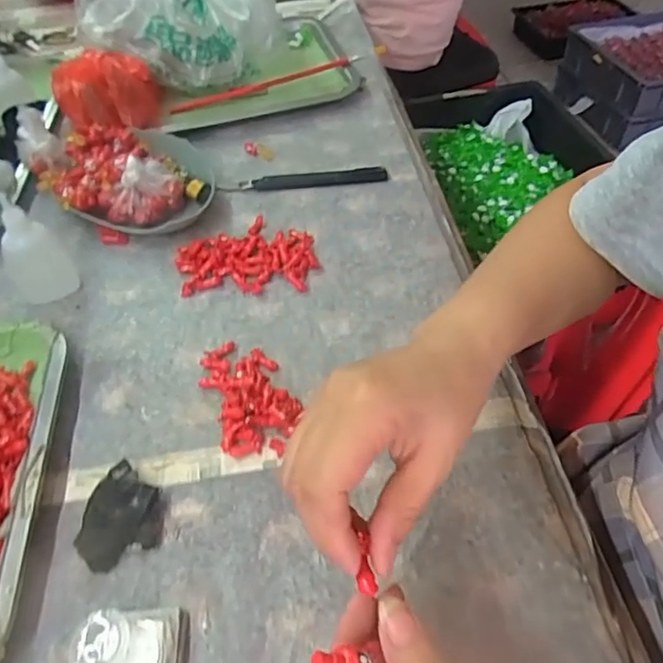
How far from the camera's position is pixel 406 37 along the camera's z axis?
1057 millimetres

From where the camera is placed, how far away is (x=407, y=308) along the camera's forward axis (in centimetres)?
43.8

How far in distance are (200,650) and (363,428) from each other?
6.55 inches

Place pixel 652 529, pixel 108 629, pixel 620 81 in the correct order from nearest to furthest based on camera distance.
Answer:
pixel 108 629 < pixel 652 529 < pixel 620 81

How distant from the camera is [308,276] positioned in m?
0.458

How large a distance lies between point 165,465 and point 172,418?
0.033 meters

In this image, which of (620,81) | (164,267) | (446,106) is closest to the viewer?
(164,267)

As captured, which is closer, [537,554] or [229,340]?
[537,554]

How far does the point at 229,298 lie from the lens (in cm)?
45.1

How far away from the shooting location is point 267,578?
0.322 metres

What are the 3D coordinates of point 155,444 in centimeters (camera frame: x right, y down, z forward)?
(-11.4, 7.3, 37.6)

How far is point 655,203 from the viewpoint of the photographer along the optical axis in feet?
0.992

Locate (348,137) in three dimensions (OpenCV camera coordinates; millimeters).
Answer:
(18, -199, 581)

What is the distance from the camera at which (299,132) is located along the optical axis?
586mm

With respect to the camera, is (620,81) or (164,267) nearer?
(164,267)

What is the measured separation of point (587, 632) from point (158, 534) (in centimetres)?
23.4

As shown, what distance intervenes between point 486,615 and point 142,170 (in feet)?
1.351

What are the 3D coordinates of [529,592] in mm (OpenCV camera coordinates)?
(104, 136, 314)

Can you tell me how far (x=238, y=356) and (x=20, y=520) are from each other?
0.166 m

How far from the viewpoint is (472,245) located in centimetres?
82.0

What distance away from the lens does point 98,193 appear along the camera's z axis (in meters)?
0.488

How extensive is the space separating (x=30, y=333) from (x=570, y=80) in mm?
1774

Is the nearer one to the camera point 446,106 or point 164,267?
point 164,267
